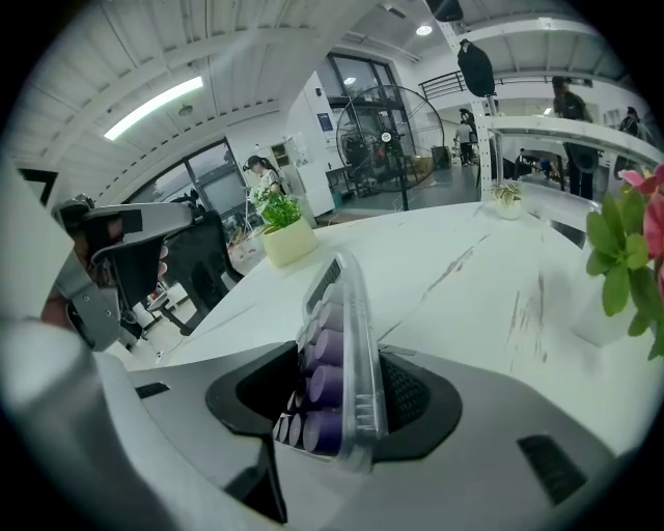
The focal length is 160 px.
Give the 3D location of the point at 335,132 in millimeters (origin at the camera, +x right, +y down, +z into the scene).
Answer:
(62, -3231, 3033)

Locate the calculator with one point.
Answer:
(337, 342)

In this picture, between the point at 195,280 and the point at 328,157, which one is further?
the point at 328,157

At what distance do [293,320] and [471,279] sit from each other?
0.222m

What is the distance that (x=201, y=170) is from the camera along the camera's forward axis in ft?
7.574

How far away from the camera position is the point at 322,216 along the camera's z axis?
326.9cm

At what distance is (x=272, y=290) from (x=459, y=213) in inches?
16.61

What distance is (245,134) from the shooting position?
2263mm

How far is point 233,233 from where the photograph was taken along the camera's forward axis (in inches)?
112.52

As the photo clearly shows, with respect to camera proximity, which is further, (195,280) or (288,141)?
(288,141)

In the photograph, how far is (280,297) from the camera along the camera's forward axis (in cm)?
24.1

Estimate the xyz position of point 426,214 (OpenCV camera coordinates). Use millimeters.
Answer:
(222, -127, 327)

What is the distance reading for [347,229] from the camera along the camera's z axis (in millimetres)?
393

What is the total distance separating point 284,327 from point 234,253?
320.0 cm

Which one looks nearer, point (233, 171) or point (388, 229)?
point (388, 229)

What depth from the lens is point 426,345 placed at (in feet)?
0.370

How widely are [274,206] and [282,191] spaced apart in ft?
6.637

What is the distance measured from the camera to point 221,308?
0.271 meters
